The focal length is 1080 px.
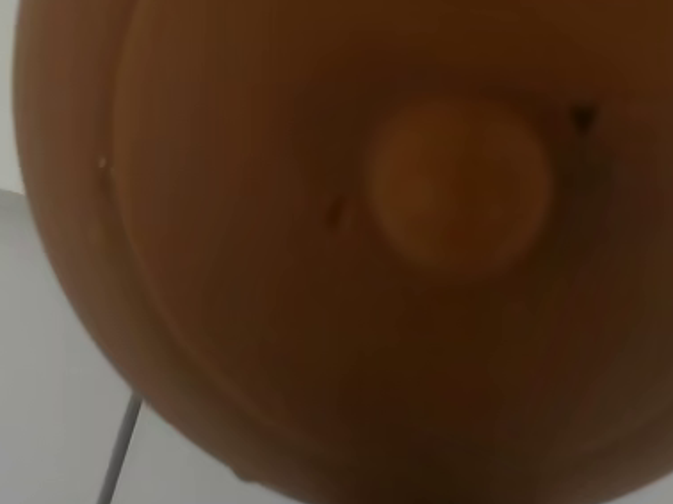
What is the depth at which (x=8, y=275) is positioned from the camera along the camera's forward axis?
1.487ft

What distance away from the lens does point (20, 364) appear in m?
0.460

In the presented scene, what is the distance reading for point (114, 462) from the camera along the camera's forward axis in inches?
18.26

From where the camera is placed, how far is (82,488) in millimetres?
467

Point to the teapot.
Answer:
[462,175]
